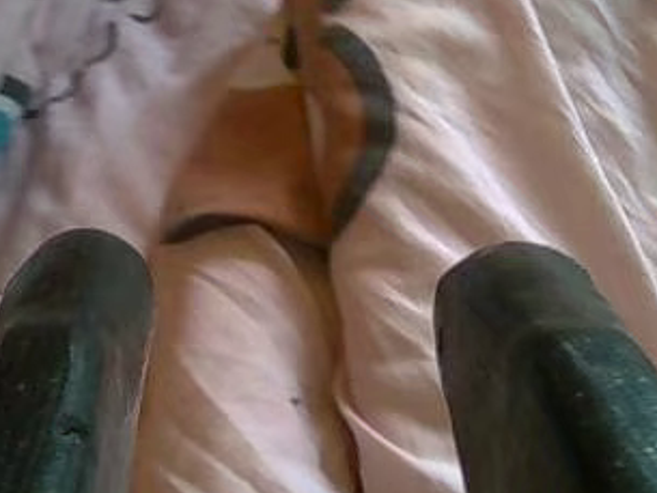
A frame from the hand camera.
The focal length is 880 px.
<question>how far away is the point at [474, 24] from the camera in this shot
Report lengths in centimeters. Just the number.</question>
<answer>29.2</answer>
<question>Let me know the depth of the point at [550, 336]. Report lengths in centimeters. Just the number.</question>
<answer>7.8</answer>
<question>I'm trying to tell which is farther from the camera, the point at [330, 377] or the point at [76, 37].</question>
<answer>point at [76, 37]</answer>
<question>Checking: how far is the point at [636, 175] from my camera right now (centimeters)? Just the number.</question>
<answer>30.7</answer>
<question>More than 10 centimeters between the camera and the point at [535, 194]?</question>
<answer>Yes</answer>
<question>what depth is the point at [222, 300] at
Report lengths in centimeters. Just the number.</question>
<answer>26.8</answer>
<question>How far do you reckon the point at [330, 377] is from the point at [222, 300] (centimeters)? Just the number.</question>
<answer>4.1</answer>
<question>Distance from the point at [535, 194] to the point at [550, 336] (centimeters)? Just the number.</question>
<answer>20.8</answer>
